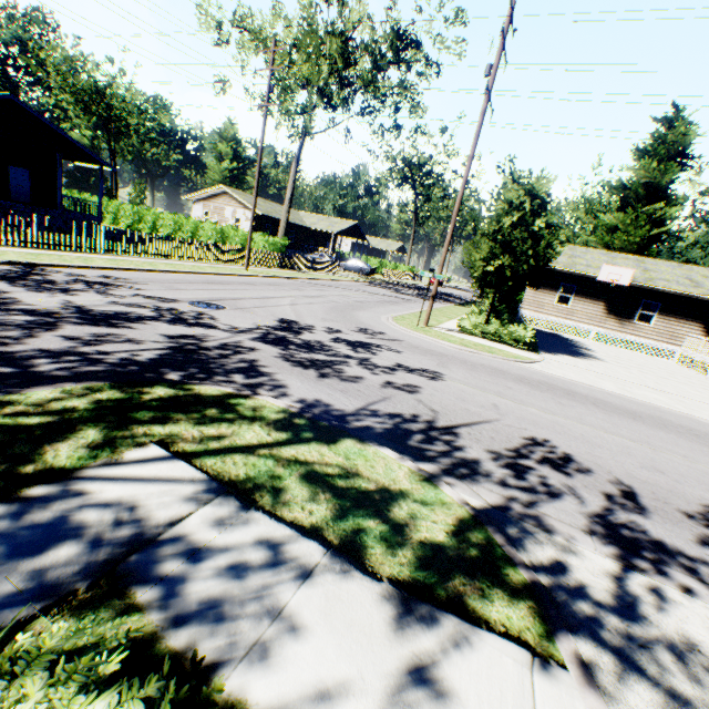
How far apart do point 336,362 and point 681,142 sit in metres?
39.9

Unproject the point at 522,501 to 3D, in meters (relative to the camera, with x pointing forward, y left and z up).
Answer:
(4.49, -2.13, -1.86)

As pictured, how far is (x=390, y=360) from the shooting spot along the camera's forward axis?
9.50m

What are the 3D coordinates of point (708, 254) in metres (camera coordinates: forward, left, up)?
(60.47, -60.37, 17.10)

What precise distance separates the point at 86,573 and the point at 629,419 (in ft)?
35.9

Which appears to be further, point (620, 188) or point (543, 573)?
point (620, 188)

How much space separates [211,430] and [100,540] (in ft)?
5.83

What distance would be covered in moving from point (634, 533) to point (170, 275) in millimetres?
16529

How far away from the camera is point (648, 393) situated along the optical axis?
1215 centimetres

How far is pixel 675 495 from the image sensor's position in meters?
5.52

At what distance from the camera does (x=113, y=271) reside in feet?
43.3

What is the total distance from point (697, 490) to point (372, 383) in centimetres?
578

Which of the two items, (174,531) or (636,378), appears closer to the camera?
(174,531)

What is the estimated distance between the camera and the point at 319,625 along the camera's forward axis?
7.95 ft

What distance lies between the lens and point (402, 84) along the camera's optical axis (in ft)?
81.9

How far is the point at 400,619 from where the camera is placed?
2.58 meters

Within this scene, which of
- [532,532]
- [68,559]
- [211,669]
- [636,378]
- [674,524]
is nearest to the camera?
[211,669]

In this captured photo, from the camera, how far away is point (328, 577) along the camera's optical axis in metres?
2.79

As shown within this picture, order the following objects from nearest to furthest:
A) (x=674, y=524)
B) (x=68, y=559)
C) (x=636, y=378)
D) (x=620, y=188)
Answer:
(x=68, y=559)
(x=674, y=524)
(x=636, y=378)
(x=620, y=188)

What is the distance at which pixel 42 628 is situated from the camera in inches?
81.4

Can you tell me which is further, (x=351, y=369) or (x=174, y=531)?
(x=351, y=369)

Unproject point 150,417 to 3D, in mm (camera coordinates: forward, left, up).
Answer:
(4387, 2529, -775)

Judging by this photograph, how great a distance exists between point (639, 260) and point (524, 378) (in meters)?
24.0
